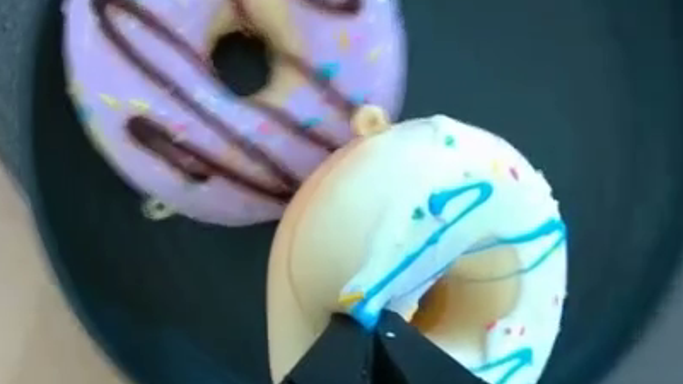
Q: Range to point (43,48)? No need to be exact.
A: The photo places point (43,48) at a depth of 16 centimeters.
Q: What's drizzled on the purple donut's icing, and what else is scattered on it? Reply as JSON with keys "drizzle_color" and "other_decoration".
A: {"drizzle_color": "brown", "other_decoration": "colorful sprinkles"}
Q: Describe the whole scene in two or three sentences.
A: Two toy-looking donuts are on a round dark plate or pan, one with purple icing and one with white icing and blue drizzle. The white one is tilted up at the black gripper tips, overlapping the purple one in view. Each has a small loop on its edge.
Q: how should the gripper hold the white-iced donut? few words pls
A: Gently, by the ring's edge
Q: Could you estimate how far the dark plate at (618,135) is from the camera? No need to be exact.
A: The z-distance from the camera to the dark plate at (618,135) is 20 centimeters.
